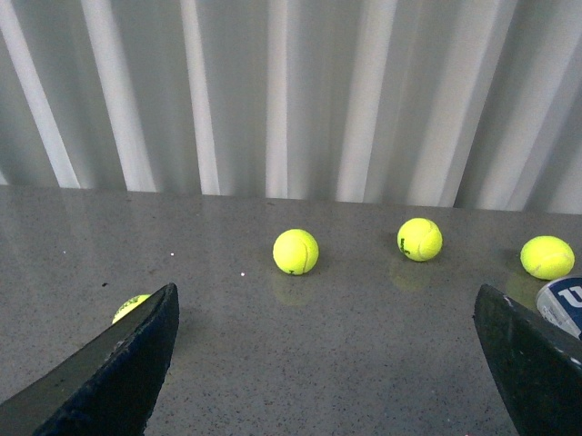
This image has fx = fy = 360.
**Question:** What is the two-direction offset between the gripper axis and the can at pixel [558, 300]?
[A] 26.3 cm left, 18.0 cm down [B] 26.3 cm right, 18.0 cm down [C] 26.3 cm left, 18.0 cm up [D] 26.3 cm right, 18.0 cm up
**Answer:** B

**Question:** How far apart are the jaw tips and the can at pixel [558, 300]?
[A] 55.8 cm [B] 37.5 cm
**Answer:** B

